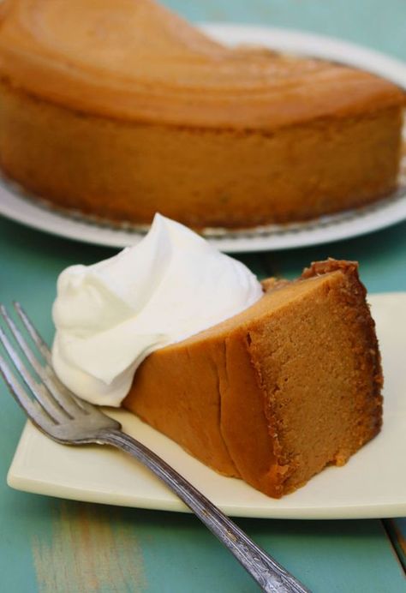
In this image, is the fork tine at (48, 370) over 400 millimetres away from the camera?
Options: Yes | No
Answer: Yes
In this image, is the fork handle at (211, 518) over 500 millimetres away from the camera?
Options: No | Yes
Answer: No
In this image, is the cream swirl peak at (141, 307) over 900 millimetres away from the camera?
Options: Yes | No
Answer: No
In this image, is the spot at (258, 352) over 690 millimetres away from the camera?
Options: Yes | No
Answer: No
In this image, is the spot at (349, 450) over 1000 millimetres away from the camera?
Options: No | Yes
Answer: No
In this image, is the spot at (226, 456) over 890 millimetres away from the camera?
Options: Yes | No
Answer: No
